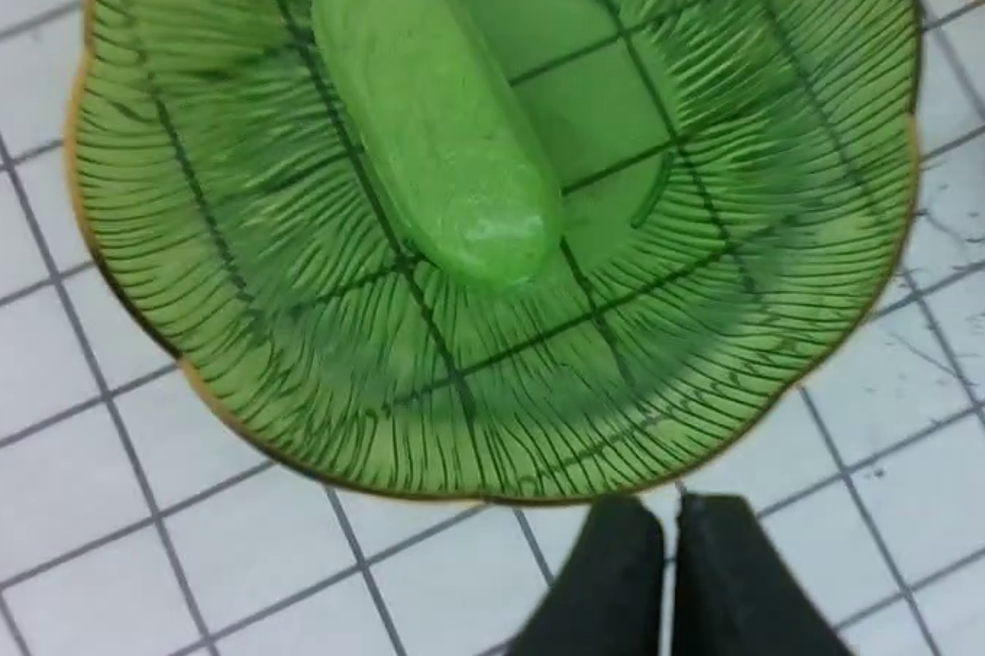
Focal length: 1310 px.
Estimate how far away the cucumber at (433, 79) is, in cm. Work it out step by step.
Real size ≈ 4.5 cm
Opposite edges: (351, 122), (488, 51)
Size in the image = √((488 − 351)² + (122 − 51)²) = 154 px
Distance from the camera = focal length × real size ÷ size in the image = 1310 × 4.5 ÷ 154 = 38.3 cm
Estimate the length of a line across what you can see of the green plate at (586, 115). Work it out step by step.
Real size ≈ 24.4 cm
Opposite edges: (70, 115), (910, 115)
Size in the image = 910 − 70 = 840 px
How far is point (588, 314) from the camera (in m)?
0.407
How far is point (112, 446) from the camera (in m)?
0.392
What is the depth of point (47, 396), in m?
0.394
